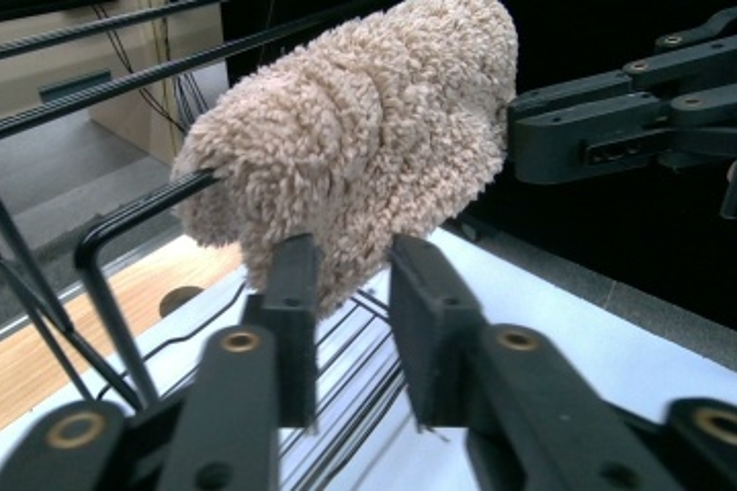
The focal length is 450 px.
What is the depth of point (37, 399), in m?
0.349
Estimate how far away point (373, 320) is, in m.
0.399
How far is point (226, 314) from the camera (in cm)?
39.8
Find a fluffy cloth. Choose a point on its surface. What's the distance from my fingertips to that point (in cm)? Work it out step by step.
Where the fingertips would meet: at (345, 275), depth ≈ 11.4 cm
Fluffy cloth: at (351, 140), depth ≈ 11.3 cm
Ahead = object depth - fingertip depth = 11.3 - 11.4 = -0.1 cm
Right of the fingertips ≈ 0.1 cm
Down from the fingertips ≈ -3.4 cm
Straight-line distance = sqrt(ahead^2 + right^2 + down^2) = sqrt((-0.1)^2 + 0.1^2 + (-3.4)^2) = 3.4 cm
